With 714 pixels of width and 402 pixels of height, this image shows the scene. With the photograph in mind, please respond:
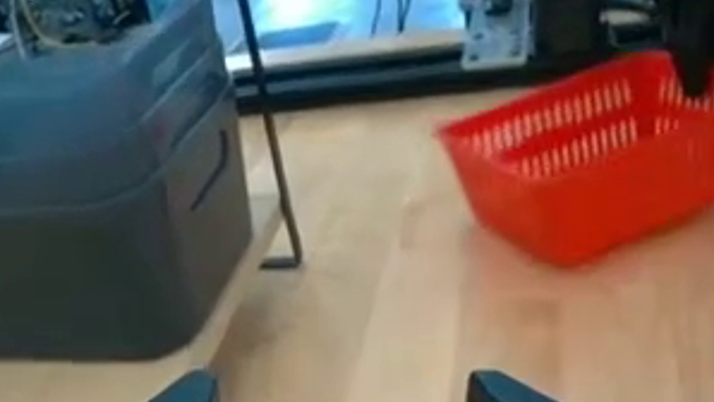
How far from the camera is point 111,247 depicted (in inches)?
11.87

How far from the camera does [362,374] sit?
0.373 metres

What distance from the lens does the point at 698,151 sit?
414 millimetres

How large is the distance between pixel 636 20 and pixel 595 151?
0.694ft

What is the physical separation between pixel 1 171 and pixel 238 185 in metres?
0.128

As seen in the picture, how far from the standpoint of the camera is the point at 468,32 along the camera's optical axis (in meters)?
0.723

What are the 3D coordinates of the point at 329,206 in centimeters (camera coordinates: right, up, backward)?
(-2.0, -0.5, -53.1)

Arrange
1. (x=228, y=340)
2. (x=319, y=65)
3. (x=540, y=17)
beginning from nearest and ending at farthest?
(x=228, y=340) → (x=540, y=17) → (x=319, y=65)

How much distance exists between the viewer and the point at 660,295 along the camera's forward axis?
392mm

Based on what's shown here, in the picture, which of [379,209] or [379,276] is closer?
[379,276]

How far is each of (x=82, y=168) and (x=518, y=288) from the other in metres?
0.236

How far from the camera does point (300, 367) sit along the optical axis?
38.6 centimetres

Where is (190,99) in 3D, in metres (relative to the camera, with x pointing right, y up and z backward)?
(-0.072, 0.044, -0.335)

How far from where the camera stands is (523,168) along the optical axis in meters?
0.492

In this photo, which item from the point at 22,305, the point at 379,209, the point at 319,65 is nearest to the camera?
the point at 22,305

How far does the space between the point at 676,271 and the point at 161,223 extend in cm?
25.9

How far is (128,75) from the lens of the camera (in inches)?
11.40

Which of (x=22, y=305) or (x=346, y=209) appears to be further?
(x=346, y=209)

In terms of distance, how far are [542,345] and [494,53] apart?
347mm

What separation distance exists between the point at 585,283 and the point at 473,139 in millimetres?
114

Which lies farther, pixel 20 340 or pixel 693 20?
pixel 693 20

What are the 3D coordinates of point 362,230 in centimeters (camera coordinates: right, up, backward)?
(0.2, -2.0, -49.4)

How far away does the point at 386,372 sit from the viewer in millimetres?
372
